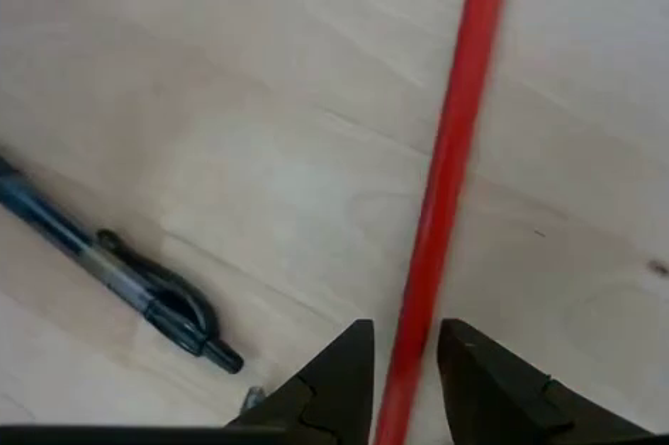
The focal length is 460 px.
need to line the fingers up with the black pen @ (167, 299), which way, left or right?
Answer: I'm going with left.
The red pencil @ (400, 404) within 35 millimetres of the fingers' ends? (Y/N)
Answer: Y.
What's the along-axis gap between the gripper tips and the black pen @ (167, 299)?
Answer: Around 1.0 centimetres to go.
